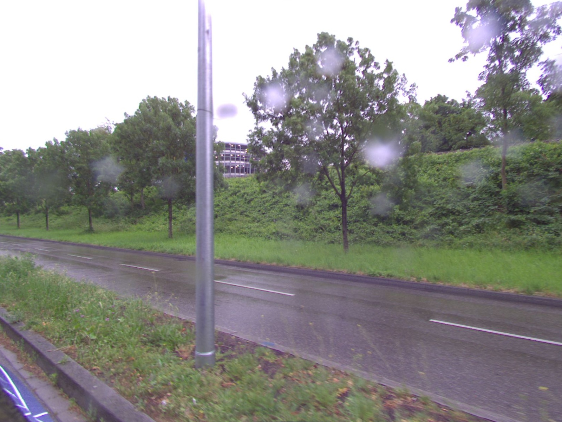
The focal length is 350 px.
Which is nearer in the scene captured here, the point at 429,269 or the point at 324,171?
the point at 429,269

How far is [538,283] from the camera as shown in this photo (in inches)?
307

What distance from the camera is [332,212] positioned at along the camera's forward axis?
2297cm

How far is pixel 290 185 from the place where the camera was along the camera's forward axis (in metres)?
13.5

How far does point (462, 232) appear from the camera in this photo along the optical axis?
15763 millimetres

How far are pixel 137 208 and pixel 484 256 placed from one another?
42.2 m

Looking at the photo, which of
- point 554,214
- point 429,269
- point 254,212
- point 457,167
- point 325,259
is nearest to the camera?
point 429,269

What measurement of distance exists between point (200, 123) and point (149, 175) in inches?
871

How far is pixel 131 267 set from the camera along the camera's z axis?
43.0 feet

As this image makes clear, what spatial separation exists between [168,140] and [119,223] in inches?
913

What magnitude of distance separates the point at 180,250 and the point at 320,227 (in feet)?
26.7

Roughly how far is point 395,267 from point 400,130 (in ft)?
16.4

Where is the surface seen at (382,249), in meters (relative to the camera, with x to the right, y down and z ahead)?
(4.42, 1.62, 15.09)

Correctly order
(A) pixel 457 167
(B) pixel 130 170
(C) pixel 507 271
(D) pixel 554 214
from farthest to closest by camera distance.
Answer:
(B) pixel 130 170 > (A) pixel 457 167 > (D) pixel 554 214 > (C) pixel 507 271

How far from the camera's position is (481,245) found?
1387cm

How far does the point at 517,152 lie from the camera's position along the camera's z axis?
20.4 m

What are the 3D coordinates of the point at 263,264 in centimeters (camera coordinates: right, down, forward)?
(-66, 193, 1314)

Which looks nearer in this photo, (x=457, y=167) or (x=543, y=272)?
(x=543, y=272)

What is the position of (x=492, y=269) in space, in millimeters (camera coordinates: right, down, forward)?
(5969, 1613, 9723)

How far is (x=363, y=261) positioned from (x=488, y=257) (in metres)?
4.25

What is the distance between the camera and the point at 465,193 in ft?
61.4

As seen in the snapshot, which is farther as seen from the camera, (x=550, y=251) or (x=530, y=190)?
(x=530, y=190)

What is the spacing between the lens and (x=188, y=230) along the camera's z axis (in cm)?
2873
